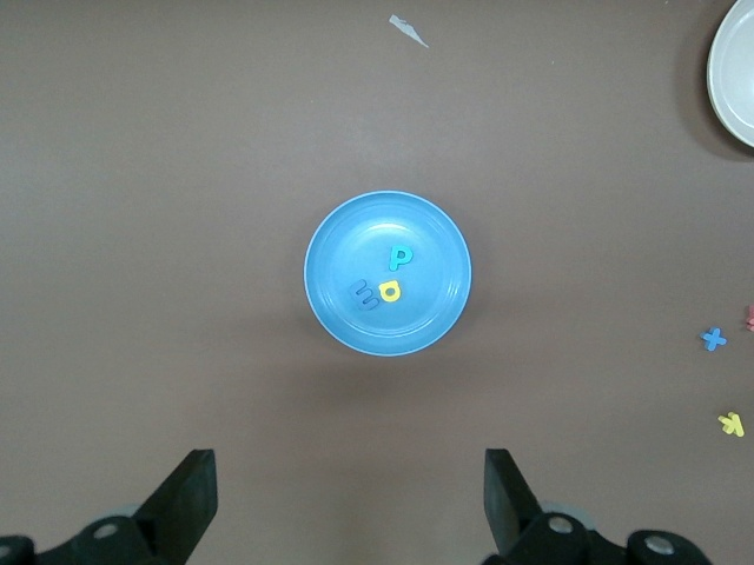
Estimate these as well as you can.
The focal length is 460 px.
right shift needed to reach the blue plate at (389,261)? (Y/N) Y
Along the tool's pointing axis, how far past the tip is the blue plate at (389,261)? ~15.7 inches
